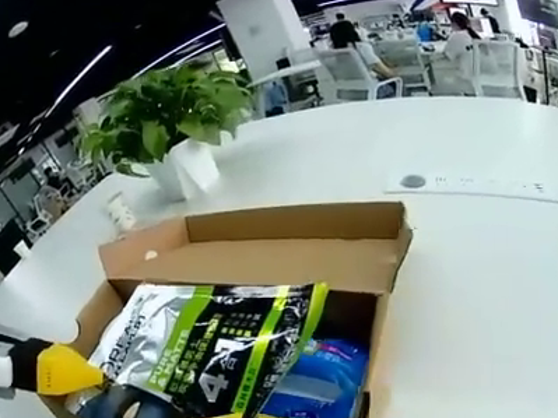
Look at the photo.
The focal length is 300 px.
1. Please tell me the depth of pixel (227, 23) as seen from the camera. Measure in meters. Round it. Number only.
4.64
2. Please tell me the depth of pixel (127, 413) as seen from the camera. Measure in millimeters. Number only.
117
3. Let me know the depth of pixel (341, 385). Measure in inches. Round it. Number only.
6
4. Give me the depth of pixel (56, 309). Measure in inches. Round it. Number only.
18
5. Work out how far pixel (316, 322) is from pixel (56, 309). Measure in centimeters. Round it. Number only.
59
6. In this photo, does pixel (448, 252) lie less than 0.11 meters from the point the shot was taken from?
no
